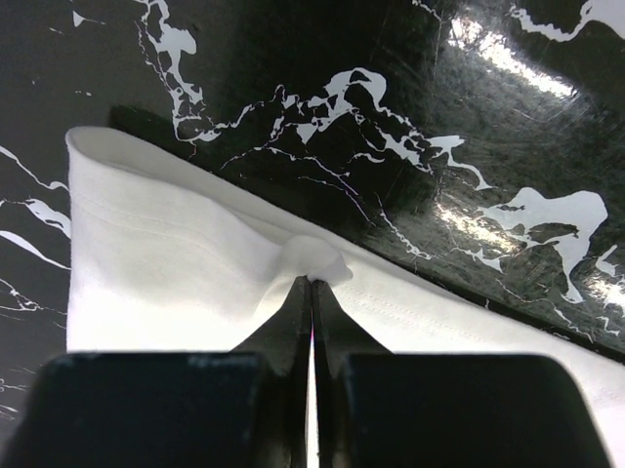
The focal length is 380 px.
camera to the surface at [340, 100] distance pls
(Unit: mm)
114 mm.
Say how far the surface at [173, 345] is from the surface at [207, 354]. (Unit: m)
0.159 m.
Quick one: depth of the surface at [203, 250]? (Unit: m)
0.144 m.
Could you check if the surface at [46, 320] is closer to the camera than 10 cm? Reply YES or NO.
NO.
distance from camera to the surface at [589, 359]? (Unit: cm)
15.5 cm.
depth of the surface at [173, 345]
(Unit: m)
0.178 m.
